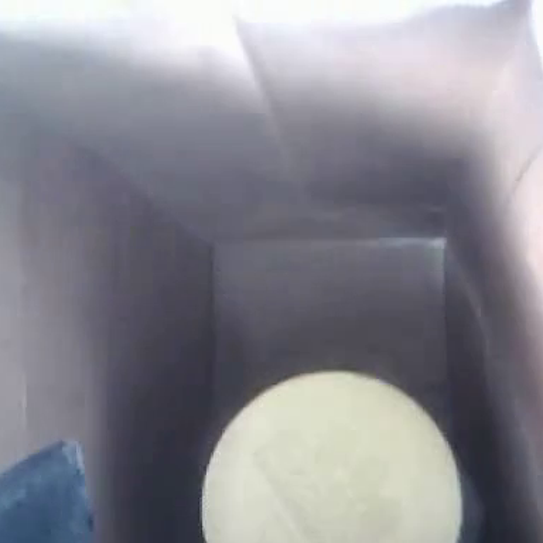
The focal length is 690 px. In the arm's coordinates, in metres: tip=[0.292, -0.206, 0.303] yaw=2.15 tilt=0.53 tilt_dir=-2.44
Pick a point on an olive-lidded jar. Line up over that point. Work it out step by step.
Olive-lidded jar: pixel (330, 502)
Spot straight below the gripper: (383, 457)
Gap right in the image ≈ -0.019 m
Gap up in the image ≈ -0.016 m
Image right, in the arm's axes = (cos(yaw), sin(yaw)) = (cos(2.15), sin(2.15)) = (-0.547, 0.837)
Image up, in the arm's axes = (-sin(yaw), cos(yaw)) = (-0.837, -0.547)
Move = gap right * image right + gap up * image up = -0.019 * (-0.547, 0.837) + (-0.016) * (-0.837, -0.547) = (0.024, -0.007) m
Goal = tip + move = (0.292, -0.206) + (0.024, -0.007) = (0.316, -0.213) m
Length of the move = sqrt(0.024^2 + (-0.007)^2) = 0.025 m
Lined up before moving (within 0.02 m)? 0.025 >= 0.02, so no
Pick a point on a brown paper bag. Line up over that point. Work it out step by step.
Brown paper bag: pixel (88, 283)
Spot straight below the gripper: (383, 457)
Gap right in the image ≈ -0.108 m
Gap up in the image ≈ 0.062 m
Image right, in the arm's axes = (cos(yaw), sin(yaw)) = (cos(2.15), sin(2.15)) = (-0.547, 0.837)
Image up, in the arm's axes = (-sin(yaw), cos(yaw)) = (-0.837, -0.547)
Move = gap right * image right + gap up * image up = -0.108 * (-0.547, 0.837) + 0.062 * (-0.837, -0.547) = (0.007, -0.124) m
Goal = tip + move = (0.292, -0.206) + (0.007, -0.124) = (0.299, -0.330) m
Length of the move = sqrt(0.007^2 + (-0.124)^2) = 0.124 m
Lined up before moving (within 0.02 m)? 0.124 >= 0.02, so no
